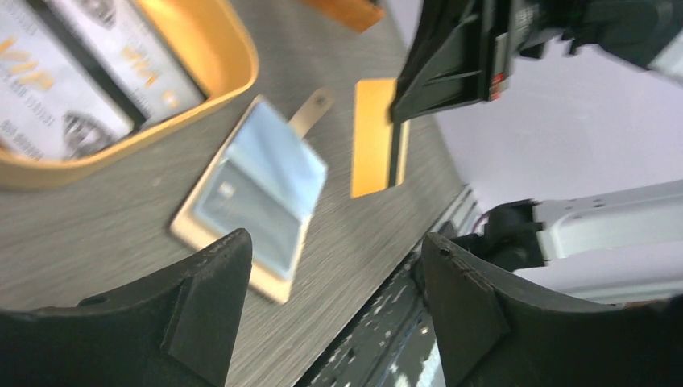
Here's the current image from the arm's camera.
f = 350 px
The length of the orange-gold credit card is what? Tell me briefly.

0.084 metres end to end.

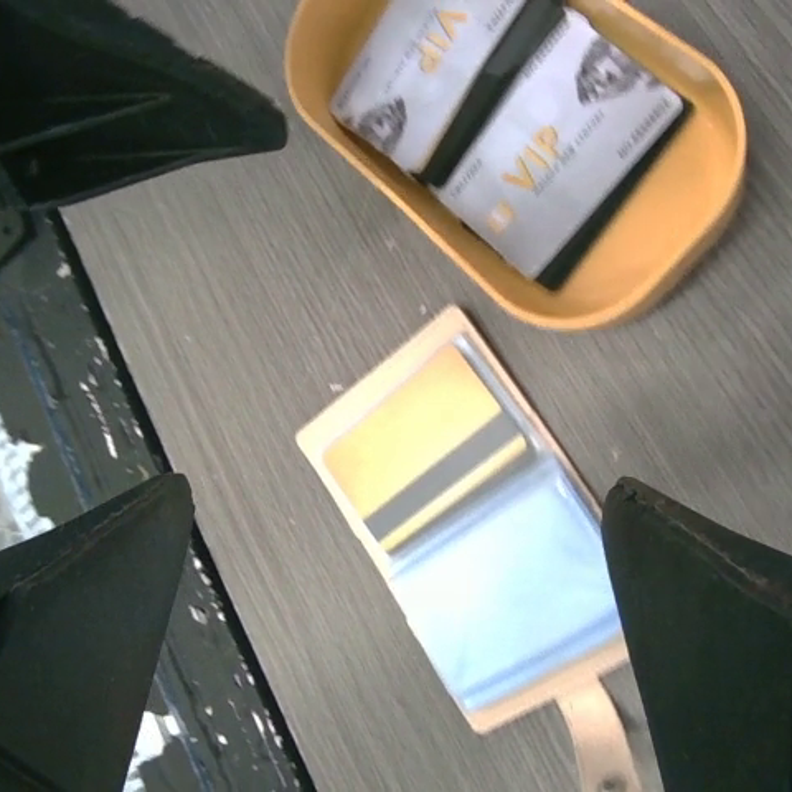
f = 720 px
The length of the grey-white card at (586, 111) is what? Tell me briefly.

0.085 metres end to end.

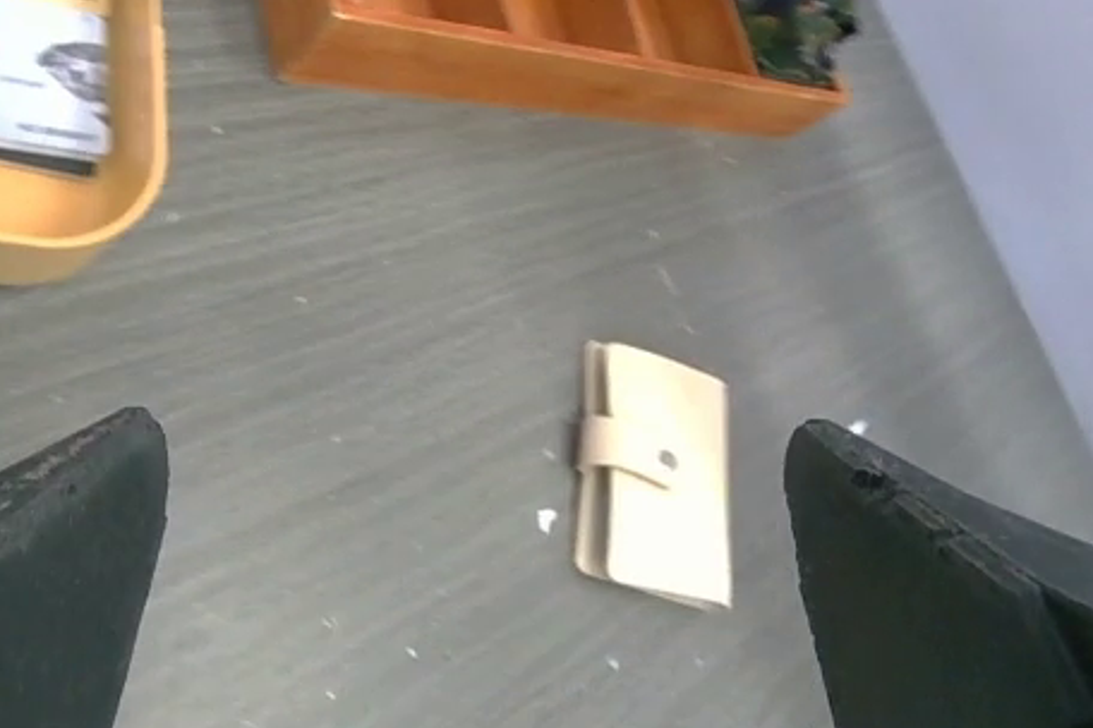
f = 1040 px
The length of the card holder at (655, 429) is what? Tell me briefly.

0.102 metres end to end.

